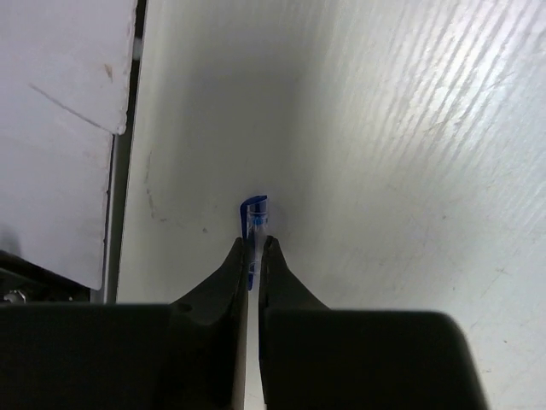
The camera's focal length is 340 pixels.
[request] how far between the blue cap @ (x=255, y=209) and the spot at pixel (x=209, y=253)
[reply] 0.035 metres.
[request] camera to the spot at pixel (x=318, y=228) distance pls
[reply] 0.144 metres.
[request] How far does the blue cap @ (x=255, y=209) lie from the point of view of this shot?
[reply] 0.143 metres.
[request] Find the depth of the spot at pixel (x=4, y=177).
[reply] 0.165 metres.
